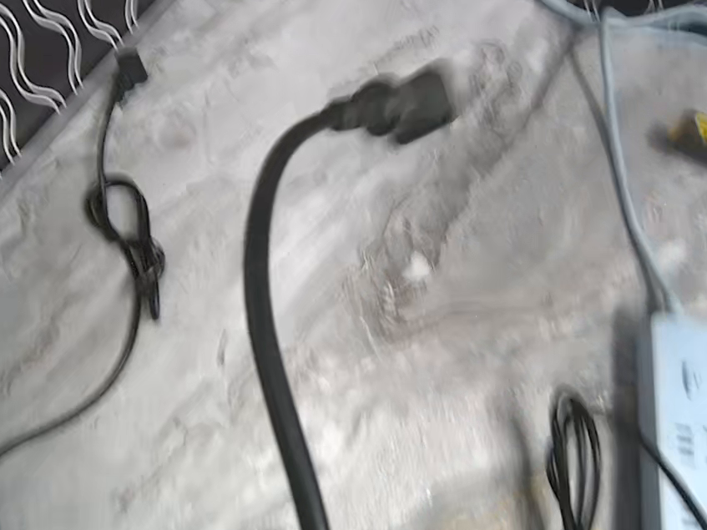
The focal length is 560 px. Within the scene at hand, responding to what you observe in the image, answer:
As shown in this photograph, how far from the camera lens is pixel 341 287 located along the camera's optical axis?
1.285ft

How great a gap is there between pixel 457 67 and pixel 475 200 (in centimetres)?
12.8

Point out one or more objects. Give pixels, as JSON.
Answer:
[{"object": "black cord", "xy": [260, 296]}]

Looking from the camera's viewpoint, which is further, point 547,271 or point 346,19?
point 346,19

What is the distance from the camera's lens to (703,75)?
1.576 feet

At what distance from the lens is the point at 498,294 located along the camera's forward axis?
0.391 metres

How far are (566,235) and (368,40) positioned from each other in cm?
23.3

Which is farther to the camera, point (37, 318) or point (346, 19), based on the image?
point (346, 19)

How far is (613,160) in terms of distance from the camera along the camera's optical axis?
44.2 cm

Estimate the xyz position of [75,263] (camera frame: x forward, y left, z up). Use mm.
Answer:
(397, 200, 1)

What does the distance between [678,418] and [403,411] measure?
0.157m

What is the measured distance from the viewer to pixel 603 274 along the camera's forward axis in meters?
0.398

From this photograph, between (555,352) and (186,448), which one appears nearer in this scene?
(186,448)

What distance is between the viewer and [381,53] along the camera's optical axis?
19.40 inches

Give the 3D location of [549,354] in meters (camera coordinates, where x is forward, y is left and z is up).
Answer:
(0.371, -0.128, -0.055)

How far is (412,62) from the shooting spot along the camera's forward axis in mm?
489

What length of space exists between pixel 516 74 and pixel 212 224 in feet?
0.914

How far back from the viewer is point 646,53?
0.492 meters
